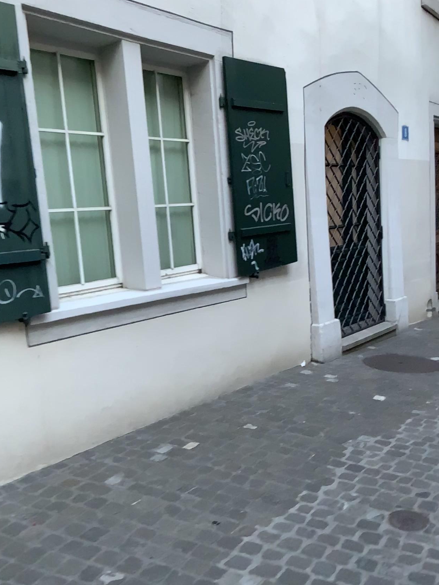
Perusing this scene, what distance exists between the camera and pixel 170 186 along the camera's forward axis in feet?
14.4

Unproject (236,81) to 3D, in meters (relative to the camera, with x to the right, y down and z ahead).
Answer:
(0.13, -1.66, 4.35)

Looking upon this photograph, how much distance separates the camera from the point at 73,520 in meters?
2.60

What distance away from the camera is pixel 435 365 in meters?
4.95

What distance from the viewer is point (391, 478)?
2888 millimetres

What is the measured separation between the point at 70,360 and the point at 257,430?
1.26 m

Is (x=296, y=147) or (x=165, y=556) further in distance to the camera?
(x=296, y=147)

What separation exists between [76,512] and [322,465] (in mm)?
1314

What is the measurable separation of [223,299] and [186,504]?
6.37ft

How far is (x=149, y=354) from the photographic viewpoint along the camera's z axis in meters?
3.86

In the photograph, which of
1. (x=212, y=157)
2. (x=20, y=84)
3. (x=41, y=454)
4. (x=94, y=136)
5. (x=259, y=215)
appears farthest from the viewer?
(x=259, y=215)

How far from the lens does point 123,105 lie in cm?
370

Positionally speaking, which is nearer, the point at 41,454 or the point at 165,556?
the point at 165,556

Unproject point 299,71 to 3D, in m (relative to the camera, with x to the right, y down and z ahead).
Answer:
(0.71, -1.96, 4.90)

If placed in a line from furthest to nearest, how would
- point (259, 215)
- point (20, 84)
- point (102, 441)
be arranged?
point (259, 215) → point (102, 441) → point (20, 84)

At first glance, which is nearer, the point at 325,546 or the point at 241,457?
the point at 325,546

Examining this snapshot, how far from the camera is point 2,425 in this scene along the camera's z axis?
9.92ft

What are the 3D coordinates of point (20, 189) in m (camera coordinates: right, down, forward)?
(-1.06, -0.55, 2.97)

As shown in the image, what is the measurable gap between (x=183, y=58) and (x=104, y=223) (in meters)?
1.40

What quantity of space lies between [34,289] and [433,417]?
2638mm

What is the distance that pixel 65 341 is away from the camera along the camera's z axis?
3.32 metres

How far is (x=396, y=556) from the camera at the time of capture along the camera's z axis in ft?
7.33

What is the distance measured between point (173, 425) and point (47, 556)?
4.94 ft
